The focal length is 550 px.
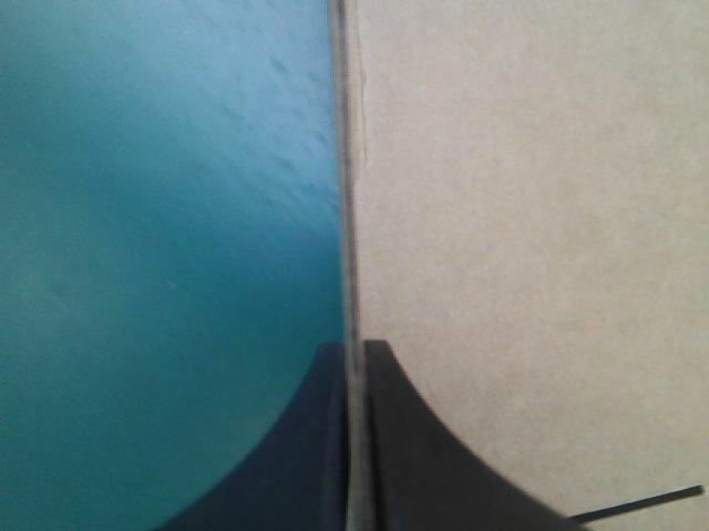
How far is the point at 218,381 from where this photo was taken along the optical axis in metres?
0.228

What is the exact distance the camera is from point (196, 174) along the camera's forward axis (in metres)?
0.226

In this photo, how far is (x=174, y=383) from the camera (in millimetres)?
229

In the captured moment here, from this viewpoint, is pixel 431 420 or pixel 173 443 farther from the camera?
pixel 173 443

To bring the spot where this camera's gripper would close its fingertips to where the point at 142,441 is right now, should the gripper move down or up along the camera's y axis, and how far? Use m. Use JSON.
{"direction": "down", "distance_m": 0.054}

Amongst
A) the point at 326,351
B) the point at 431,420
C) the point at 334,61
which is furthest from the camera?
the point at 334,61

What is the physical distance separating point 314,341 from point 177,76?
0.122m

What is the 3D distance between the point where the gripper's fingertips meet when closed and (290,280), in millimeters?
109

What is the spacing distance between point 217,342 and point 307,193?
7.2cm

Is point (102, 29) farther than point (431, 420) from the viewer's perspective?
Yes

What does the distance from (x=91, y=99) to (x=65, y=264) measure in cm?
7.0

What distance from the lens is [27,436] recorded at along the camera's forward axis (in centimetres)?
23.4

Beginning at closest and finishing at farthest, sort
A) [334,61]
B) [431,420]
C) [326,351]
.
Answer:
[431,420], [326,351], [334,61]

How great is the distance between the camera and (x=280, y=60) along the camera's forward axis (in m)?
0.223

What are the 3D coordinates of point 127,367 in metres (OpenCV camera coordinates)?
(-0.093, 0.054, 0.230)

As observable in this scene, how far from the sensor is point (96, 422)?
0.231 metres

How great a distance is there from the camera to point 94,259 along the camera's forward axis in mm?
230

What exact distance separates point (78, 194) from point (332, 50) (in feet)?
0.396

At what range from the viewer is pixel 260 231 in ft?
0.739

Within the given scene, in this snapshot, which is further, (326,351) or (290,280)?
(290,280)

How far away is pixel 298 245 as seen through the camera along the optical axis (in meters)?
0.224

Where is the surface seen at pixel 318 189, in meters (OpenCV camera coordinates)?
(-0.013, -0.020, 0.223)

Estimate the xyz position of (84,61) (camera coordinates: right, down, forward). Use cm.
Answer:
(-10.9, -7.3, 22.7)

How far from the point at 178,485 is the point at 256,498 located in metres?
0.189

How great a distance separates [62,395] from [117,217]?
79mm

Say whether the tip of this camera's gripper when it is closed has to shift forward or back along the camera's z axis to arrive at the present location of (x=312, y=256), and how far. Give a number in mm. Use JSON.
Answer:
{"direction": "forward", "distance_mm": 104}

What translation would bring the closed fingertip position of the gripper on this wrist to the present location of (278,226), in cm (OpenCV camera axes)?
(-3.1, -3.6, 10.5)
